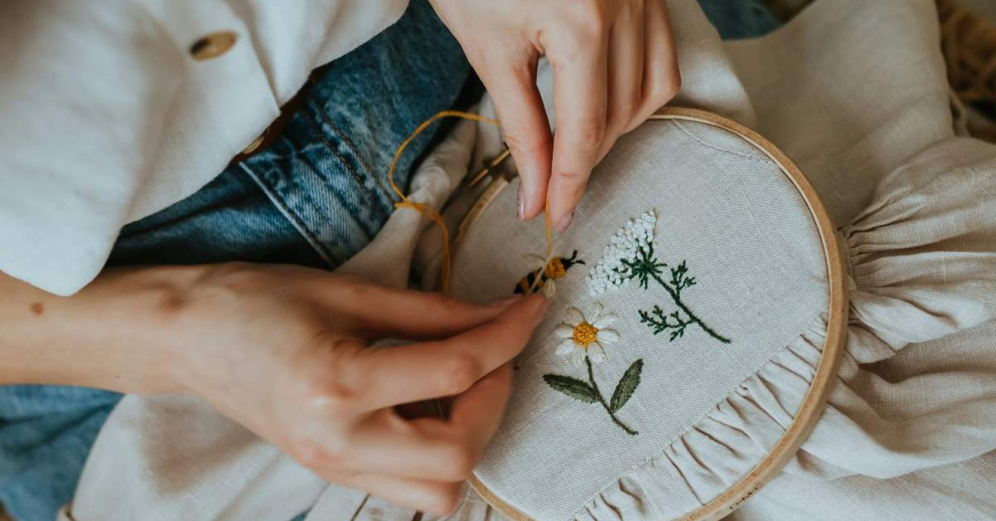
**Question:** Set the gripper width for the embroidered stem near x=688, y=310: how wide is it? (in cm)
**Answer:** 0.2 centimetres

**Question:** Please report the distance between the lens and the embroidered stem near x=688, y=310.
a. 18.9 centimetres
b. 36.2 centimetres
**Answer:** b.

